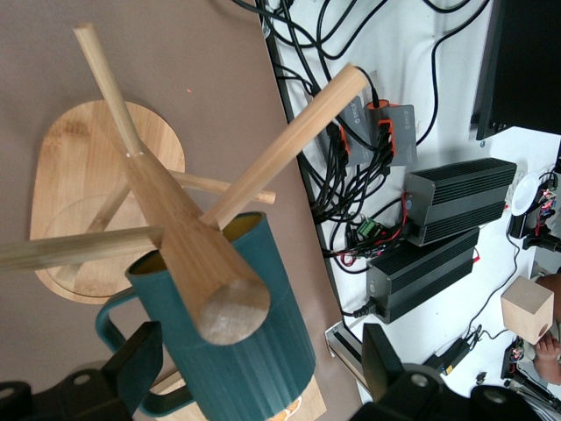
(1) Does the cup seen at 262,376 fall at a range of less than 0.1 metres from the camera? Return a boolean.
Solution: False
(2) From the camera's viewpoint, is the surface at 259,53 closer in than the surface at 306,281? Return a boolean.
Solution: True
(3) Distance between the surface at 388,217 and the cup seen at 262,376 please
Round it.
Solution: Roughly 0.48 metres in a straight line.
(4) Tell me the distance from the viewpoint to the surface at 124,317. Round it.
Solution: It's about 0.40 metres away.
